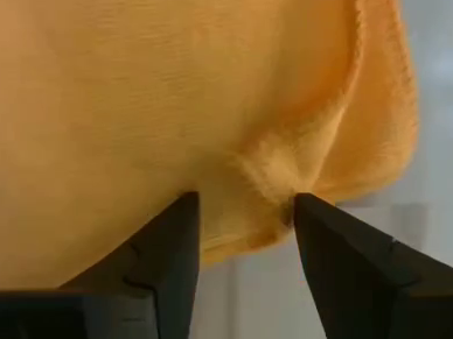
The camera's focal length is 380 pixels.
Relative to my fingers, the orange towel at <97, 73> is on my left.
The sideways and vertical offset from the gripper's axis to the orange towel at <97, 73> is 0.044 meters to the left and 0.038 meters up.
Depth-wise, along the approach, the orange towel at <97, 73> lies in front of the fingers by 0.006 meters.
